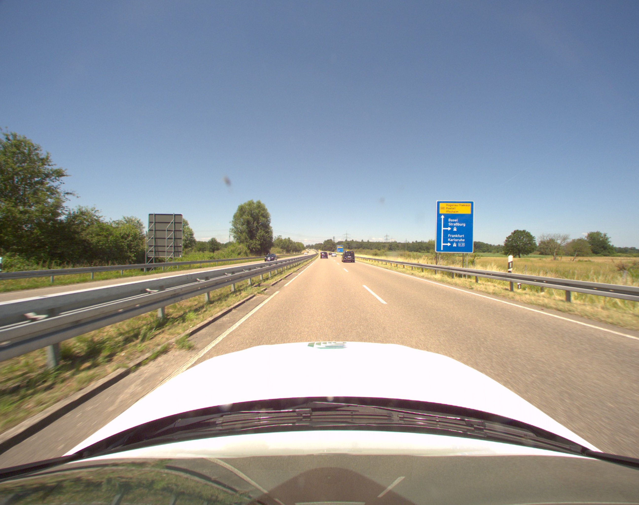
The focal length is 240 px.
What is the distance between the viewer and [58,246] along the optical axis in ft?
51.9

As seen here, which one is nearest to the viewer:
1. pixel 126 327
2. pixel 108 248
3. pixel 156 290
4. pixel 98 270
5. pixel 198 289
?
pixel 126 327

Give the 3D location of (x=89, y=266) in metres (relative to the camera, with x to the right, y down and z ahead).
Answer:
(-15.96, 1.06, 16.29)

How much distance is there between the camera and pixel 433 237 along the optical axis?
53.5ft

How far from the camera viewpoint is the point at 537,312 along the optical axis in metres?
5.94

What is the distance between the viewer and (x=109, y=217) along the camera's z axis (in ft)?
61.9

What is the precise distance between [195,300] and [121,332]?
298cm

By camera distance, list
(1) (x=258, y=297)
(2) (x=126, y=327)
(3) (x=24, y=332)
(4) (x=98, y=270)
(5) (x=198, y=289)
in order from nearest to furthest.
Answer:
(3) (x=24, y=332)
(2) (x=126, y=327)
(5) (x=198, y=289)
(1) (x=258, y=297)
(4) (x=98, y=270)

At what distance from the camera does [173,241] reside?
2291cm

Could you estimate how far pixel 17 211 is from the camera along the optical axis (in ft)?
44.8

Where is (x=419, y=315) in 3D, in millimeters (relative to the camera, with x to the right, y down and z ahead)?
(2253, 1514, 5657)

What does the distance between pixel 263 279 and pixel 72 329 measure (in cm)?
945

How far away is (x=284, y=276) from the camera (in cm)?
1402

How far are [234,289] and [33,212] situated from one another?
15.0m

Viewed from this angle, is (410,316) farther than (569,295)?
No

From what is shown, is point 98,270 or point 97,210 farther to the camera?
point 97,210

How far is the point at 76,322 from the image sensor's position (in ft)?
10.1

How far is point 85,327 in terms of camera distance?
3148 millimetres

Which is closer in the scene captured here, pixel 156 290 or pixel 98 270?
pixel 156 290

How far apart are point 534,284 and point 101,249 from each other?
2536cm

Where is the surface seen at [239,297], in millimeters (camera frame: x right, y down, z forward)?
(-2597, 1426, 7390)

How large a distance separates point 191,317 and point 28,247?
18213 mm

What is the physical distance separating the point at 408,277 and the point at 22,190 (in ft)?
81.0
